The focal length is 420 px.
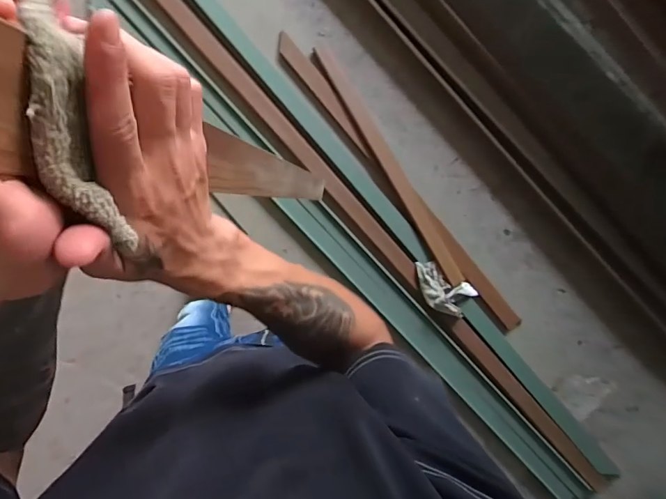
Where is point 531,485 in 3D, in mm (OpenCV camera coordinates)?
(684, 811, 1444)

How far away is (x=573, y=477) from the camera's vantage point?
4.684ft

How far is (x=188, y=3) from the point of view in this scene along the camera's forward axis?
1.361 m

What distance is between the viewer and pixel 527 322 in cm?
155.4

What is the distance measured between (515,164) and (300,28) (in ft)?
2.753

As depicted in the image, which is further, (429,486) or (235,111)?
(235,111)

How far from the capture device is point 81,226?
7.66 inches

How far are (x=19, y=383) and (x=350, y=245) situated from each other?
1.167m

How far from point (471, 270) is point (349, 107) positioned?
0.676m

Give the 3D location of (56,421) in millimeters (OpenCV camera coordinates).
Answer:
(-923, 572, 1398)

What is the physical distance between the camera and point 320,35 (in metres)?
1.362

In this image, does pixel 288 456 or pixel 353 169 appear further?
pixel 353 169

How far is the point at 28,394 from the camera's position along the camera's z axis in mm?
295

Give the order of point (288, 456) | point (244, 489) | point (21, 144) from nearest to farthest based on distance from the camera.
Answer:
1. point (21, 144)
2. point (244, 489)
3. point (288, 456)

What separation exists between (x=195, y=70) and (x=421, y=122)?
2.415 feet

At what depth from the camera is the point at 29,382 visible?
288 mm

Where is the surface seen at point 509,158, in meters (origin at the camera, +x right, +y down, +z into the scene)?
(0.597, -0.308, 1.419)

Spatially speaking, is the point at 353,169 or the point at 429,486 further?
the point at 353,169

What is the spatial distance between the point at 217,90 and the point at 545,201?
3.874ft

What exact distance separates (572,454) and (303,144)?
4.524 ft

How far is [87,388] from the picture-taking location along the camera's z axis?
139.2cm

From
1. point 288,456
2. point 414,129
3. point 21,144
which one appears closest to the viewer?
point 21,144

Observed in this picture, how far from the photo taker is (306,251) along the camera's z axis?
1426 millimetres
